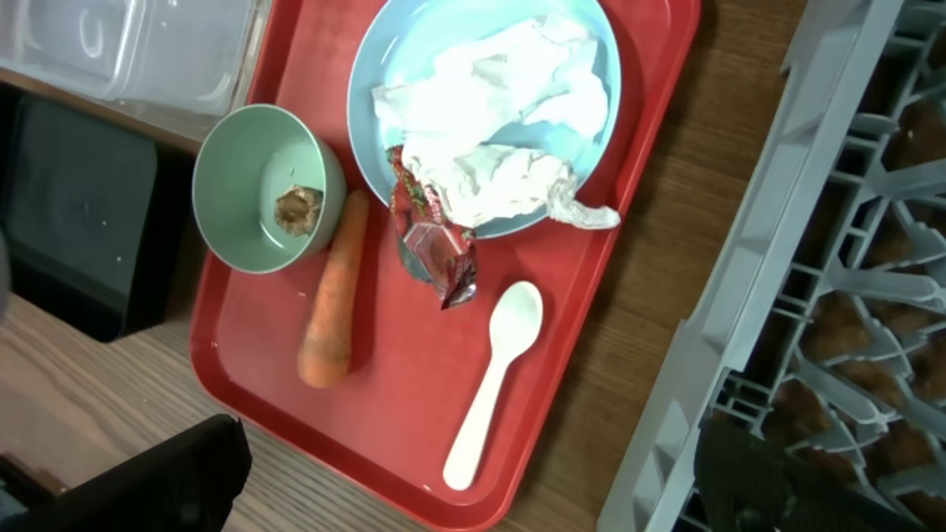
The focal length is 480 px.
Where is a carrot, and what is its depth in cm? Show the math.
Location: (327, 342)
Edges: (318, 386), (357, 191)
Size in pixels = √((357 - 318)² + (386 - 191)²) = 199 px
Physical size ≈ 14.2 cm
Depth = focal length × physical size / size in pixels = 480 × 14.2 / 199 = 34.3 cm
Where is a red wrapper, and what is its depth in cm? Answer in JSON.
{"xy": [432, 250], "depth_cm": 30.4}
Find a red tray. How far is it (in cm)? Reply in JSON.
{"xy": [376, 427], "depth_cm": 36.6}
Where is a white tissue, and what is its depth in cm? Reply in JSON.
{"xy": [513, 76], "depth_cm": 28.2}
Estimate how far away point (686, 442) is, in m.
0.20
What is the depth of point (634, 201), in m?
0.30
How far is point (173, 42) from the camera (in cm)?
33.1
